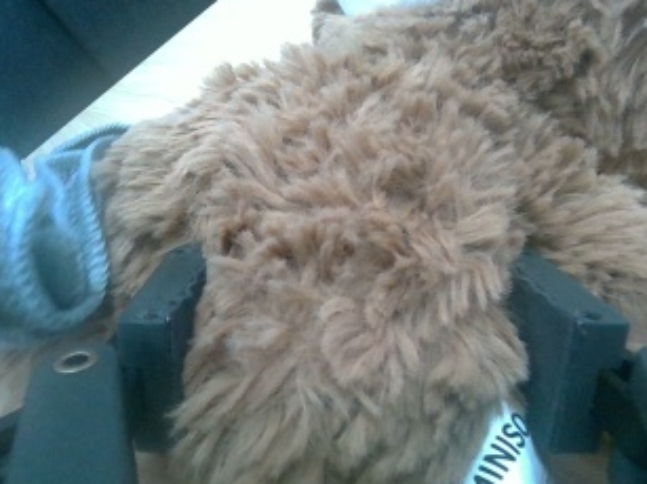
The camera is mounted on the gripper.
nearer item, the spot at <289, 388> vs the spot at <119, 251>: The spot at <289, 388>.
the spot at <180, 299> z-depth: 7 cm.
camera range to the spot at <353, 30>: 11 cm.
